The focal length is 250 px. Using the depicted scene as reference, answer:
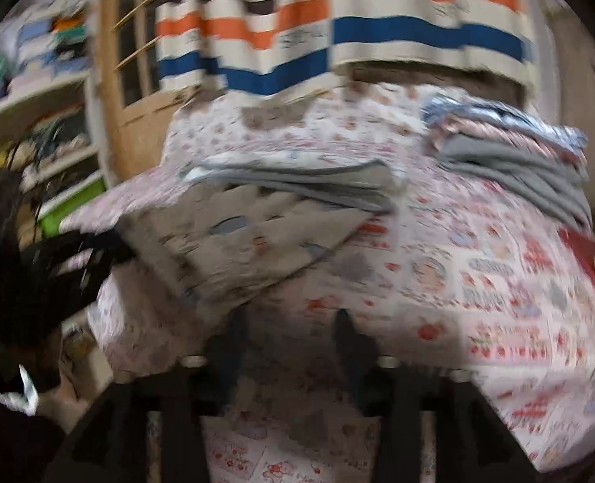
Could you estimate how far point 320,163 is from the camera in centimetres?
29.8

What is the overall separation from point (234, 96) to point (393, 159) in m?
0.42

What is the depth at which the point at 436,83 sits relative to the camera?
48.5cm

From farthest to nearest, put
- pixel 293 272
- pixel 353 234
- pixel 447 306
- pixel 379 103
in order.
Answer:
pixel 379 103, pixel 353 234, pixel 293 272, pixel 447 306

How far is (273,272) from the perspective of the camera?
156mm

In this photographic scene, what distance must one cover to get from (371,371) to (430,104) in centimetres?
42.3

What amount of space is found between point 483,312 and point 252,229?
16.8 cm

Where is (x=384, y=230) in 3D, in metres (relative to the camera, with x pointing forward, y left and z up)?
(0.200, -0.073, 0.009)

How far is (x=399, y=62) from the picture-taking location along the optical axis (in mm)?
498

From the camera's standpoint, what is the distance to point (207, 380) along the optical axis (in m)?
0.07

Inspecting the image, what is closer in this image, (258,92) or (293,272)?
(293,272)

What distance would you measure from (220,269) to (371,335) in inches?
3.79

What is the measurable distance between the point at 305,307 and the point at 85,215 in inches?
18.52

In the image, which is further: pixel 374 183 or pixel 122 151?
pixel 122 151

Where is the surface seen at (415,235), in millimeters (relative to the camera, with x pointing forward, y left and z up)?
(191, -99, 5)

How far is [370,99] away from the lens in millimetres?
494

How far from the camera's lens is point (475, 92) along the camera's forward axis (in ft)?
1.46

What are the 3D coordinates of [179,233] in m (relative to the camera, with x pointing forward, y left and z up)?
(0.174, 0.090, 0.006)

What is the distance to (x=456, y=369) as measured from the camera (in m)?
0.10

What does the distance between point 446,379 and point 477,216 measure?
212mm

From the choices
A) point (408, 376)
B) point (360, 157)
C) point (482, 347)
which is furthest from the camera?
point (360, 157)

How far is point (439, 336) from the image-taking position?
0.379 ft

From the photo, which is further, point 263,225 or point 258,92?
point 258,92
